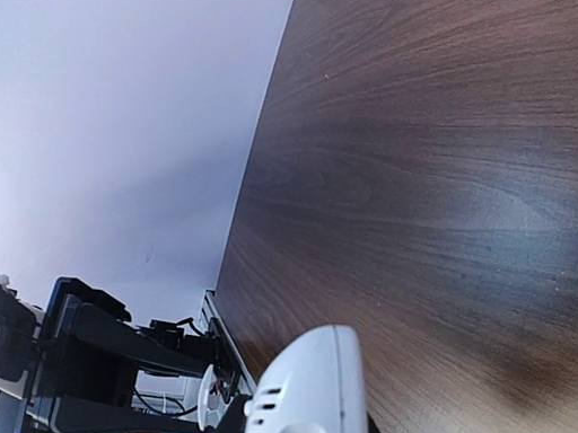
- Can you tell how far the spot at pixel [31, 103] is from the camera in millimetres?
- roughly 614 millimetres
- Which one is farther, camera-wise: the spot at pixel [335, 18] or the spot at pixel [400, 390]?
- the spot at pixel [335, 18]
- How far is the spot at pixel [278, 204] from where the picture was taken in millimetres?
- roughly 531 millimetres
- i need the depth for the spot at pixel [183, 19]
(in millimetres)
- roughly 695 millimetres
- How long would a straight line from the spot at pixel [183, 19] to the spot at pixel [335, 18] be in millimetres?
- roughly 374 millimetres
- Camera-to-spot at pixel [87, 130] range in millimetres?
- roughly 664 millimetres
- Give me the range from the camera to the spot at pixel [89, 107]. (in millimetres)
- roughly 659 millimetres
- Not the pixel distance, the real one: how far is the spot at pixel [31, 103] from the spot at pixel [400, 390] in millimetres?
- roughly 775 millimetres
